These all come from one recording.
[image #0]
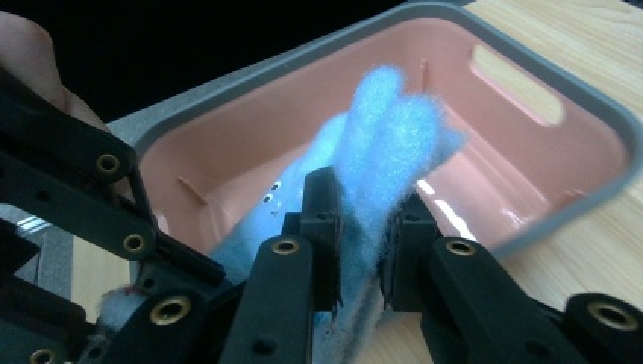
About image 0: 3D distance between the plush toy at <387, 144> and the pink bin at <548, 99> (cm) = 17.4
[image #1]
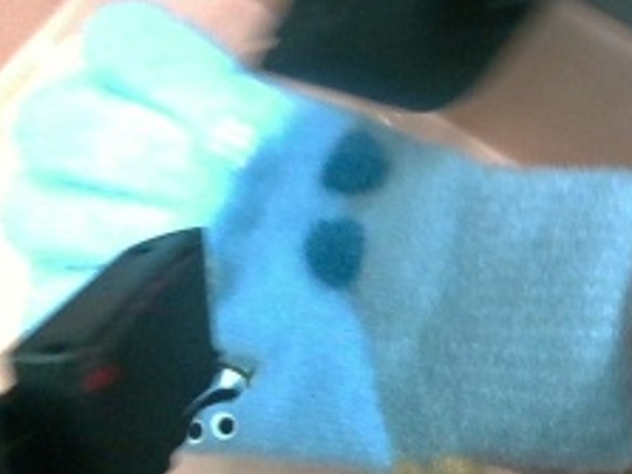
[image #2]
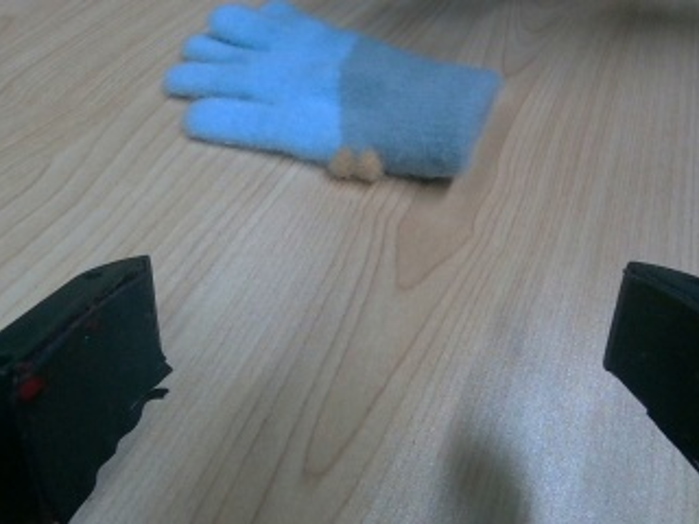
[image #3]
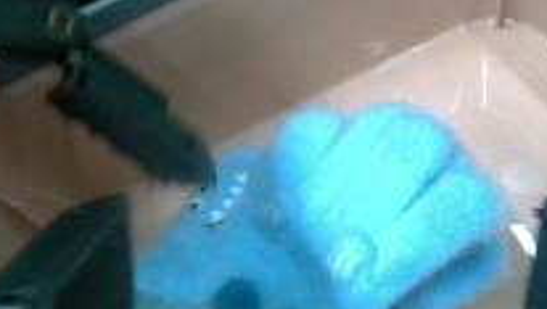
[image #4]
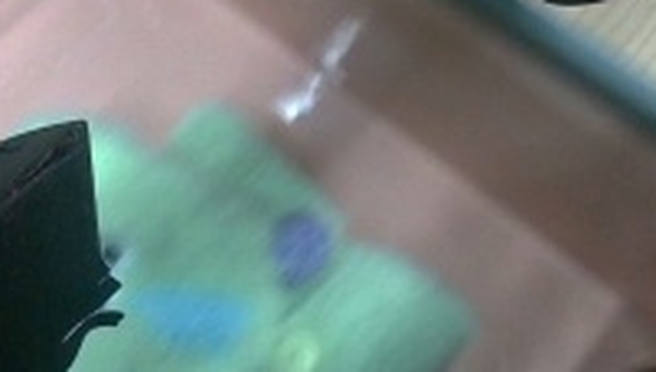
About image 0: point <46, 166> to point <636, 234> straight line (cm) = 30.8
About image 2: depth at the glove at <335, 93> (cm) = 17.8
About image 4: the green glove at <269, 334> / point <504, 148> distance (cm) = 7.1
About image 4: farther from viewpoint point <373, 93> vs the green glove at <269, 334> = point <373, 93>
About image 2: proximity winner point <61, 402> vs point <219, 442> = point <61, 402>
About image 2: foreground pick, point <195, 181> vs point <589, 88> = point <195, 181>
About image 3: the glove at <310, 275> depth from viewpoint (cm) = 14.8
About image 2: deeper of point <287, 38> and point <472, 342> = point <287, 38>
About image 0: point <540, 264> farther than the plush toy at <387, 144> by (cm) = 12.8
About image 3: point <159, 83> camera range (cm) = 23.5
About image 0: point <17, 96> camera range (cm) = 7.5
